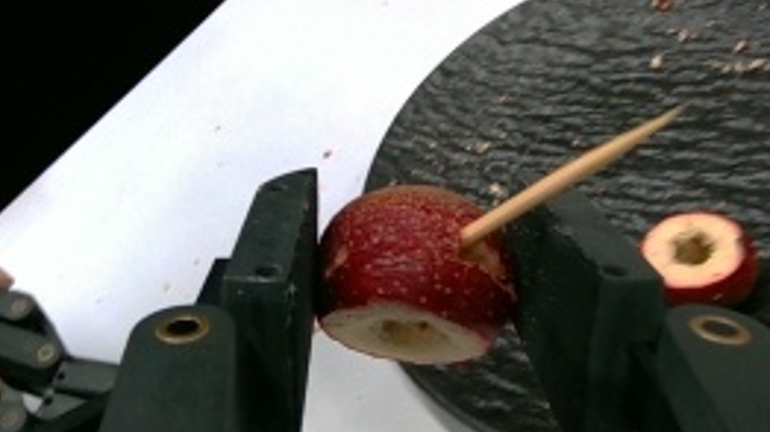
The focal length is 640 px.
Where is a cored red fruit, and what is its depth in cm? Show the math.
Pixel: (418, 271)
Edge pixels: (321, 274), (506, 274)
Span in the image = 506 - 321 = 185 px
True span ~ 2.7 cm
Depth = focal length * true span / span in the image = 640 * 2.7 / 185 = 9.3 cm
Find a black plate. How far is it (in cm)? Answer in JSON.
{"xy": [768, 80], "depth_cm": 21.6}
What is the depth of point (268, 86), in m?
0.414
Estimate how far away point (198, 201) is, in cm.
37.6
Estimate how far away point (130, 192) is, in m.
0.425
